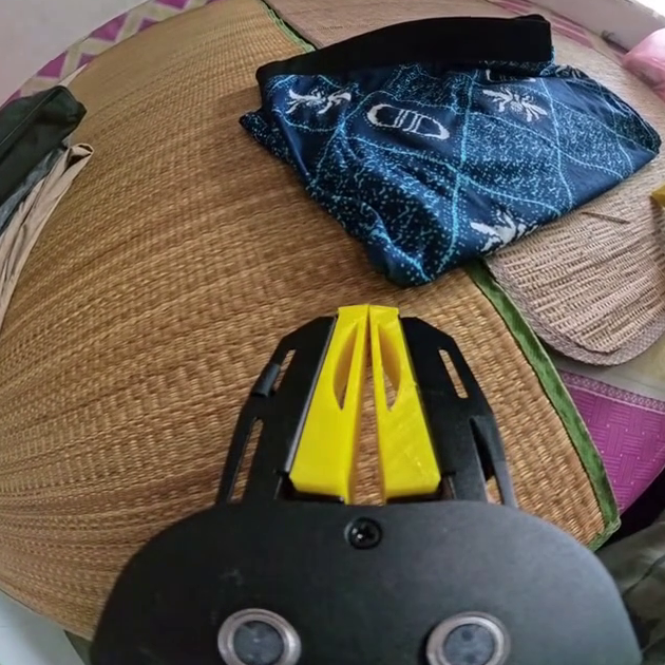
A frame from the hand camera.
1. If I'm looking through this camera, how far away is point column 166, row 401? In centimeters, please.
21.1 centimeters from the camera.
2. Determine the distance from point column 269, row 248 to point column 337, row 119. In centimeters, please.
Just about 16.3 centimeters.
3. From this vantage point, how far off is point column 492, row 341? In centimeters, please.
Roughly 20.0 centimeters from the viewpoint.
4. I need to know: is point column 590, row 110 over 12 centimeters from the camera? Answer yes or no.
yes
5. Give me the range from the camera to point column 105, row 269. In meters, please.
Depth: 0.271 meters.
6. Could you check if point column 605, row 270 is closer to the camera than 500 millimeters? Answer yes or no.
yes
